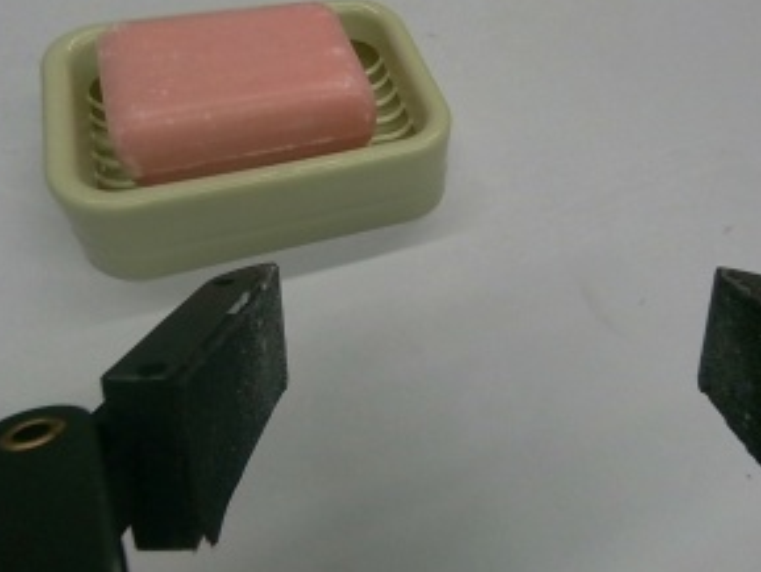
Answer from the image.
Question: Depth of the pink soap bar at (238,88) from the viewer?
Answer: I'd estimate 167 millimetres.

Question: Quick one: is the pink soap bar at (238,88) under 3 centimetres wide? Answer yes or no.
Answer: no

